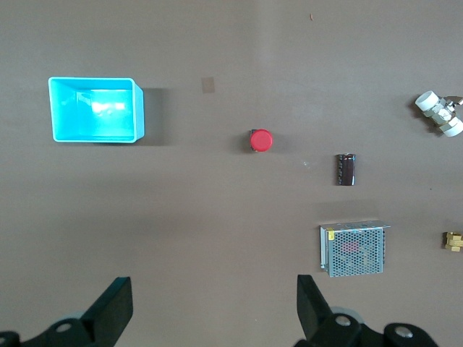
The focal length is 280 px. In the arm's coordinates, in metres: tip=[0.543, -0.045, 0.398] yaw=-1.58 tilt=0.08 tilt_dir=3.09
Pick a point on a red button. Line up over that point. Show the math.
Red button: at (261, 136)
Spot straight below the gripper: (229, 173)
Error right in the picture ≈ 0.057 m
Error up in the picture ≈ 0.075 m
Picture right, in the arm's axes = (cos(yaw), sin(yaw)) = (cos(-1.58), sin(-1.58)) = (-0.009, -1.000)
Picture up, in the arm's axes = (-sin(yaw), cos(yaw)) = (1.000, -0.009)
Move = error right × picture right + error up × picture up = 0.057 × (-0.009, -1.000) + 0.075 × (1.000, -0.009) = (0.074, -0.058) m
New position = tip + move = (0.543, -0.045) + (0.074, -0.058) = (0.617, -0.103) m
Length of the move = √(0.074² + (-0.058)²) = 0.094 m
Already lined up (within 0.02 m)? 0.094 ≥ 0.02, so no
